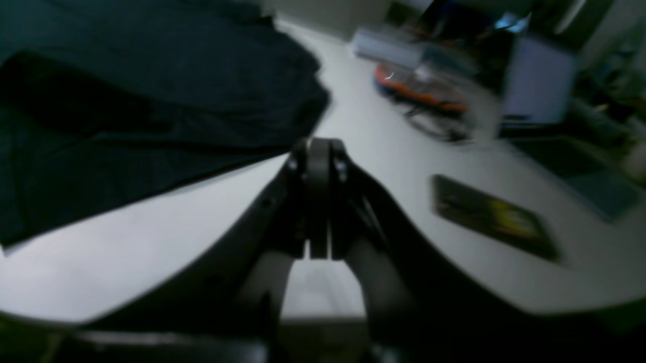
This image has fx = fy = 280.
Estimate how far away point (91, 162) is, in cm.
23.9
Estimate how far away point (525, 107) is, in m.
0.59
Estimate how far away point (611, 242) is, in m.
0.38
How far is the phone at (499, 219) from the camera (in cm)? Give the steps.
Real size ≈ 16.1 cm
Opposite edges: (434, 193), (553, 241)
Size in pixels = sqrt((553 - 434)^2 + (241 - 193)^2) = 128 px
Distance from the camera = focal length * real size / size in pixels = 280 * 16.1 / 128 = 35.2 cm
